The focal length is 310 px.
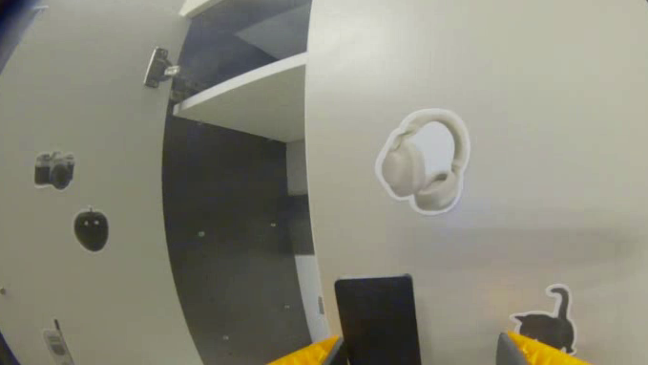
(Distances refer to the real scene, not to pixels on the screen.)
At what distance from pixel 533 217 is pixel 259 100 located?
330 mm

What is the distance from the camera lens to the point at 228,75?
1.424 feet

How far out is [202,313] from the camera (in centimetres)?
34.6

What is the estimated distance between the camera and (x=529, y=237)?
0.377 feet

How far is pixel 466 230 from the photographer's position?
0.127 meters

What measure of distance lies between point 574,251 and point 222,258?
40.9 centimetres

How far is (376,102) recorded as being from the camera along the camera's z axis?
15.0cm

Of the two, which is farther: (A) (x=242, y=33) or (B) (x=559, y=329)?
(A) (x=242, y=33)

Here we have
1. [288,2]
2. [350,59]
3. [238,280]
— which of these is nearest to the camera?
[350,59]

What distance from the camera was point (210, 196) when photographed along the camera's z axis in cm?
40.9

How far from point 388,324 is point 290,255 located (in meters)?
0.423

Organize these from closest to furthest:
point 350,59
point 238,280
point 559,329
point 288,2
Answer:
1. point 559,329
2. point 350,59
3. point 288,2
4. point 238,280

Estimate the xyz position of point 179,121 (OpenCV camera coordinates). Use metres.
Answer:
(-0.196, -0.091, 0.370)

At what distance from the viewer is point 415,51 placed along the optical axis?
0.476 ft

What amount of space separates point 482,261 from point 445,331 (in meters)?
0.045

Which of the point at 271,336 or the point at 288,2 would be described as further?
the point at 271,336

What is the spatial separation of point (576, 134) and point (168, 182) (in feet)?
1.301

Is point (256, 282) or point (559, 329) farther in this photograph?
point (256, 282)

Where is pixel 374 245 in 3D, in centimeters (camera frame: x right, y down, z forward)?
(2.4, 3.4, 14.3)

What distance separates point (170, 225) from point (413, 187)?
0.313 m

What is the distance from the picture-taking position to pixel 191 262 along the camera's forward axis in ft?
1.171

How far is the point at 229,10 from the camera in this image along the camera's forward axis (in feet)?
1.163

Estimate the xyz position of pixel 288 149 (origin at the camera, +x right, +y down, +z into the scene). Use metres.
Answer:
(-0.068, -0.069, 0.570)
